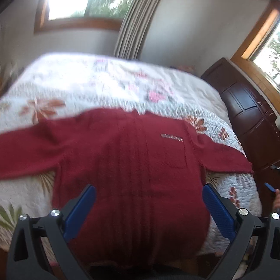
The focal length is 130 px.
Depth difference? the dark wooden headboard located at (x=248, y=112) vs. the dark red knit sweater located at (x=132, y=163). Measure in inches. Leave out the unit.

22.6

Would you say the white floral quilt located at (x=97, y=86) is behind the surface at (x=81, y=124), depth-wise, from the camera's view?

yep

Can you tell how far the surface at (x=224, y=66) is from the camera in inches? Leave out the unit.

46.8

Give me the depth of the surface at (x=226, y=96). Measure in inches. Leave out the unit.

44.4

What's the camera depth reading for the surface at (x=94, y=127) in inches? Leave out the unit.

14.0

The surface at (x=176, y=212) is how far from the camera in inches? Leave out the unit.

11.6

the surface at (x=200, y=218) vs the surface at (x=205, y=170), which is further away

surface at (x=205, y=170)

